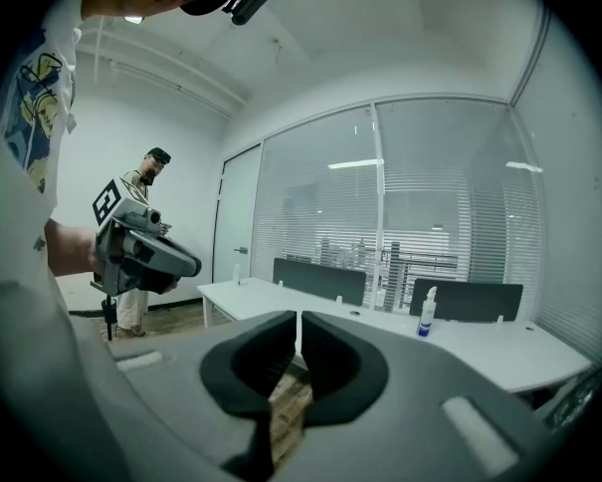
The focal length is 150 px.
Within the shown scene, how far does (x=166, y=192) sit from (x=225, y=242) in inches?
42.93

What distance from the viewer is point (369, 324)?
72.7cm

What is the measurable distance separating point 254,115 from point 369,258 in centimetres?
249.0

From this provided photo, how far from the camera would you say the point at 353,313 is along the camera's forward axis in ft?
2.819

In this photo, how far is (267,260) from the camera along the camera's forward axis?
1.428 meters

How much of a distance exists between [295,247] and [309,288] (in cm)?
36.0

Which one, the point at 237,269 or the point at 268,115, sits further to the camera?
the point at 268,115

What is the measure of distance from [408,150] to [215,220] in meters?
2.432

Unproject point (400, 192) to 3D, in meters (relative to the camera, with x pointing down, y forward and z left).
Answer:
(-0.314, 0.855, -0.656)

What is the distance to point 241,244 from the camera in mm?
1701

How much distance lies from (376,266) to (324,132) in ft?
3.965

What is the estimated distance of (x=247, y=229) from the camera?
165.4 cm

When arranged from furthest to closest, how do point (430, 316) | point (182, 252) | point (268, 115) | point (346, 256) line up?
1. point (268, 115)
2. point (346, 256)
3. point (430, 316)
4. point (182, 252)

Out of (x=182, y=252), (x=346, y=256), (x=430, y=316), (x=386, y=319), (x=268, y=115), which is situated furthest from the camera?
(x=268, y=115)

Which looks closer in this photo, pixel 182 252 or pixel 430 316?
pixel 182 252

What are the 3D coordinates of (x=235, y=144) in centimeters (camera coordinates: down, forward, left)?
(-147.1, 194.4, 100.8)

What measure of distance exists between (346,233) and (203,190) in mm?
2173

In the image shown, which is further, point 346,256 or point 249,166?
point 249,166

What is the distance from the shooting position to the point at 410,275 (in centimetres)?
79.8

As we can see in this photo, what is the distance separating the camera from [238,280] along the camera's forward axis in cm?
113.8

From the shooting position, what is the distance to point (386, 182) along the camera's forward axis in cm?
90.5

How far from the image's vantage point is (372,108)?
0.922 m

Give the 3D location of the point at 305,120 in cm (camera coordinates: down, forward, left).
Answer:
(-121.1, 125.0, -5.2)
